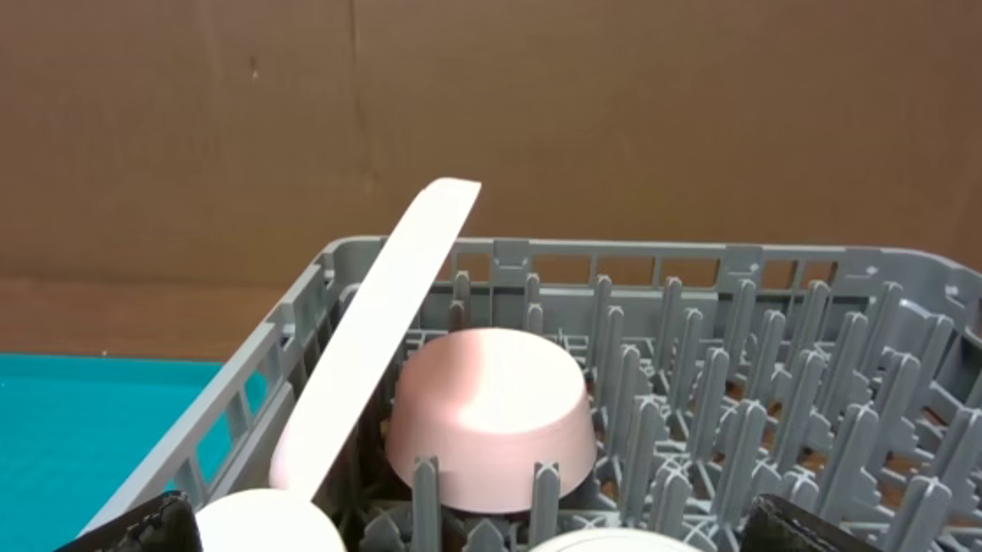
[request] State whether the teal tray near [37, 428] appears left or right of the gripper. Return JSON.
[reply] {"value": "left"}
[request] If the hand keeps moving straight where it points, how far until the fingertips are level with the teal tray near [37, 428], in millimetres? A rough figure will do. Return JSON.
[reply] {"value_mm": 262}
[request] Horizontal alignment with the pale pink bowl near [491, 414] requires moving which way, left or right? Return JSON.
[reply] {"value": "right"}
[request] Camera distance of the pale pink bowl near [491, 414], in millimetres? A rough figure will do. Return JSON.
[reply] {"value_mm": 270}
